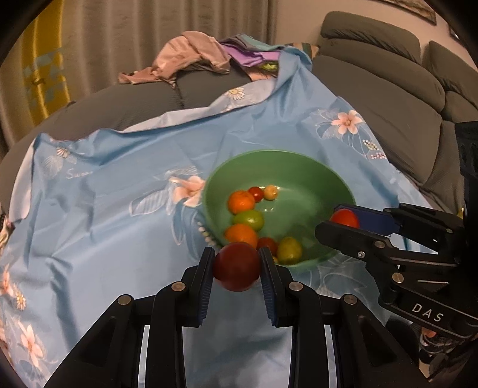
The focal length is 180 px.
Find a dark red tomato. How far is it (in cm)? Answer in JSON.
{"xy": [236, 268], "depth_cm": 9.8}
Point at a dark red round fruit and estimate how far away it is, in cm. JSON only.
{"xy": [263, 240], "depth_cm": 23.7}
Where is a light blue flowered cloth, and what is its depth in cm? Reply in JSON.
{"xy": [105, 214], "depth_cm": 26.2}
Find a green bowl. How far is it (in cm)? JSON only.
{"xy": [311, 189], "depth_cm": 30.2}
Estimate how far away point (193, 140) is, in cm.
45.9
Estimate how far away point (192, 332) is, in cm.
17.3
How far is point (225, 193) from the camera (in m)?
0.28
